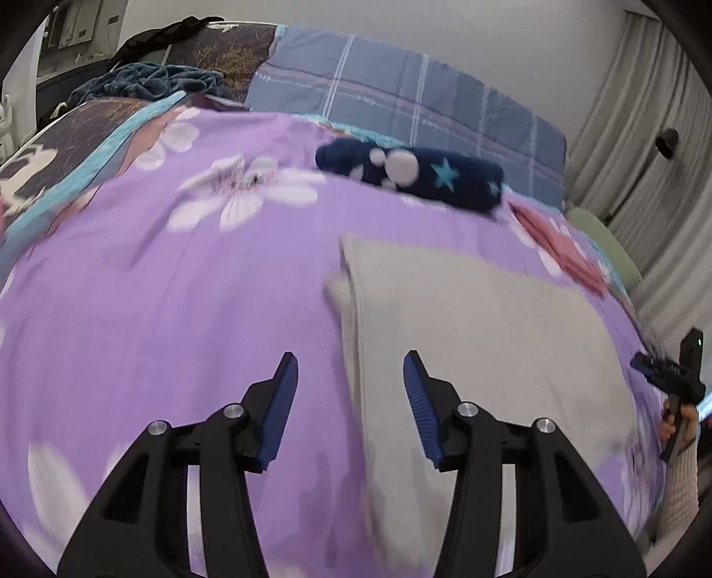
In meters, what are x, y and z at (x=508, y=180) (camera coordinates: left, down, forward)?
(-0.671, -0.472, 0.979)

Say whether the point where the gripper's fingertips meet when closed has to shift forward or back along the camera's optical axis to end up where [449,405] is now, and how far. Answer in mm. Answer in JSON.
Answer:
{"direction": "back", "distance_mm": 52}

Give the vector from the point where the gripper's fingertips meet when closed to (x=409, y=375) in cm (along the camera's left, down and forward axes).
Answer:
(-2.3, 0.0, -2.3)

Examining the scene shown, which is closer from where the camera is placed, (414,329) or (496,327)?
(414,329)

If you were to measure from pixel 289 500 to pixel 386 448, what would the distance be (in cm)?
6.7

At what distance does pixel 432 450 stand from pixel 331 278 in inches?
7.19

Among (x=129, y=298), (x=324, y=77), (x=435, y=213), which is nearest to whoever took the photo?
(x=129, y=298)

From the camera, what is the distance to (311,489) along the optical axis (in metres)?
0.129

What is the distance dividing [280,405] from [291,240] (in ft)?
0.698

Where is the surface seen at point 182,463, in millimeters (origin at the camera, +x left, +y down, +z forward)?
(52, 53, 58)

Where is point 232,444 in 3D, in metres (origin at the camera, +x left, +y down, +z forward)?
(0.033, 0.042, 0.060)

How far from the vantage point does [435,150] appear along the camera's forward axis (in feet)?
1.474

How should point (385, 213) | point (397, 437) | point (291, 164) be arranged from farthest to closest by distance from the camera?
point (291, 164)
point (385, 213)
point (397, 437)

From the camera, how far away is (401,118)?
81.8 centimetres

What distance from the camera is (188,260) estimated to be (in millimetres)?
237

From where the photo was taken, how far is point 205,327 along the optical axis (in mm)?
187

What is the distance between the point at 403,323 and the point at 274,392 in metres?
0.152

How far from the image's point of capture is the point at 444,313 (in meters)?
0.245

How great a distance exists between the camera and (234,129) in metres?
0.466

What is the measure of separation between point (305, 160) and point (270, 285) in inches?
14.86

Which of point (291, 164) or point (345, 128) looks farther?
point (345, 128)

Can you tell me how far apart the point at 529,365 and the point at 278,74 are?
3.322ft

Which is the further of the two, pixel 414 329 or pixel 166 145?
pixel 166 145

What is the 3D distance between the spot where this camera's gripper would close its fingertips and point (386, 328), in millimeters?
86

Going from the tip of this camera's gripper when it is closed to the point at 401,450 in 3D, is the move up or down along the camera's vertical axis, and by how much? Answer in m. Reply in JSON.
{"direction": "down", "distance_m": 0.063}

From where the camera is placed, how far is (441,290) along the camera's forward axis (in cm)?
26.6

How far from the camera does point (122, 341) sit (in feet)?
0.505
